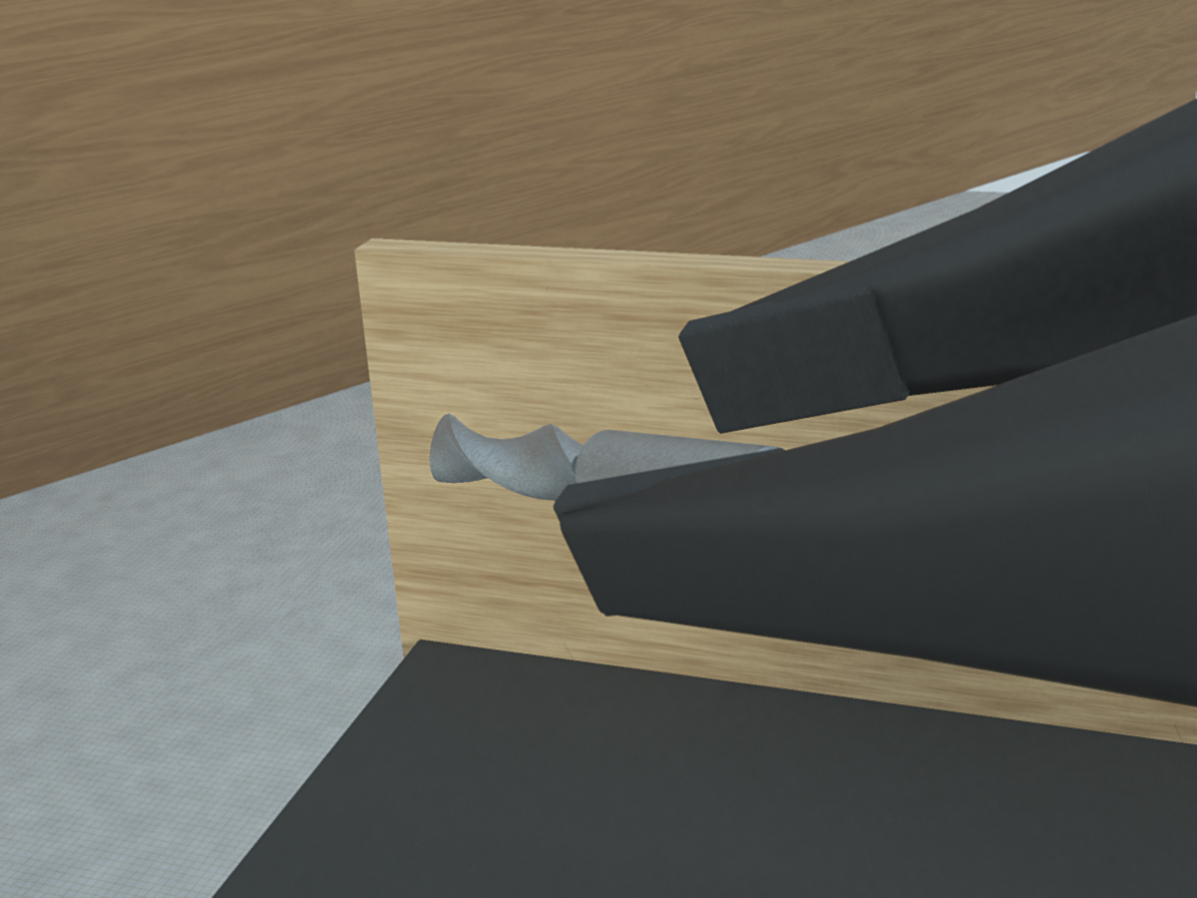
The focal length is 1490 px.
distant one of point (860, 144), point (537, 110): point (860, 144)
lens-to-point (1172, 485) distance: 5.7 inches
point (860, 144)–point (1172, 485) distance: 162.7 inches
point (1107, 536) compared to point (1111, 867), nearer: point (1107, 536)
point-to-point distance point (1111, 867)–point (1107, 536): 21.6 inches
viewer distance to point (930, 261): 9.0 inches
